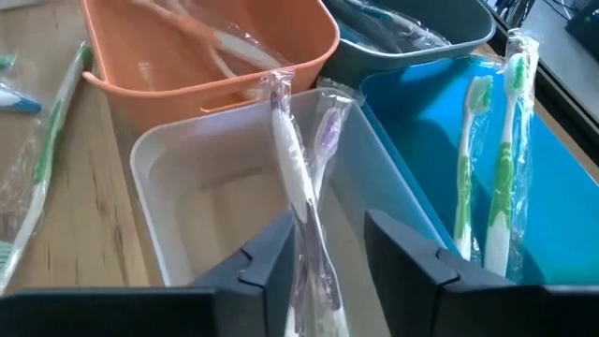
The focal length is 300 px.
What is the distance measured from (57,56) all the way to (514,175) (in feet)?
1.15

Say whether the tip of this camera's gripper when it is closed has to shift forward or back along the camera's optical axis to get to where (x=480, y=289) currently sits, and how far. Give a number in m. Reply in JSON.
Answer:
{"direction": "back", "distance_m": 0.062}

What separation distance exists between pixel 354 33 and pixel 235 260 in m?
0.29

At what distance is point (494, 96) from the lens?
0.22 metres

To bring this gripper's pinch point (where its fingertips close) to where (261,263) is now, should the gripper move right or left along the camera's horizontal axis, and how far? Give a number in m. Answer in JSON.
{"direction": "left", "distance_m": 0.020}

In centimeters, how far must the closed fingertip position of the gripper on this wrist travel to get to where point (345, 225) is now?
11.2

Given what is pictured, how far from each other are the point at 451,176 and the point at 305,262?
154 millimetres

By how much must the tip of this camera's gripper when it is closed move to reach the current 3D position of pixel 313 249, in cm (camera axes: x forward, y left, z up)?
(4.8, 0.7, -2.3)

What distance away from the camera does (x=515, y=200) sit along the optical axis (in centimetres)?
20.5

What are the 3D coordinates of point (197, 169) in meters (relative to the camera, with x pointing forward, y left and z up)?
(0.192, 0.069, -0.001)

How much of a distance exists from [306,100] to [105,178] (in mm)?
141

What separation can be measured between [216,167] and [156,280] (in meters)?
0.08

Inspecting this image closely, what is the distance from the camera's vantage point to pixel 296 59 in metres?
0.23

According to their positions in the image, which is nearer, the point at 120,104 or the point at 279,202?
the point at 120,104

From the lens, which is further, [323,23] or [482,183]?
[482,183]

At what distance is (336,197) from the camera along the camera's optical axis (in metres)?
0.23

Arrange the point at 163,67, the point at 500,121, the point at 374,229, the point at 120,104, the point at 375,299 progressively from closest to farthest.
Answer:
the point at 374,229, the point at 120,104, the point at 375,299, the point at 500,121, the point at 163,67

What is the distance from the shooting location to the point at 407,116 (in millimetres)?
266

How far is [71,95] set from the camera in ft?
0.72

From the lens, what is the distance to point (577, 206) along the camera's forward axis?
0.21 metres

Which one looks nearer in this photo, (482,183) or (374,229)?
(374,229)

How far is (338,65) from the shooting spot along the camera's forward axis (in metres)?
0.20

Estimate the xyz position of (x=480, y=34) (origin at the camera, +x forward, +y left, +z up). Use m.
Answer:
(0.239, -0.139, 0.107)

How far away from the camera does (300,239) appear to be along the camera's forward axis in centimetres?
16.0

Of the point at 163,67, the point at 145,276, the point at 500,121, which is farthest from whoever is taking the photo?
the point at 163,67

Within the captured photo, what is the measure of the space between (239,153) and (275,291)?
13.7cm

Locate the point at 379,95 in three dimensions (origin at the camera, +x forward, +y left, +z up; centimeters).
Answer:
(21.9, -5.3, 5.2)
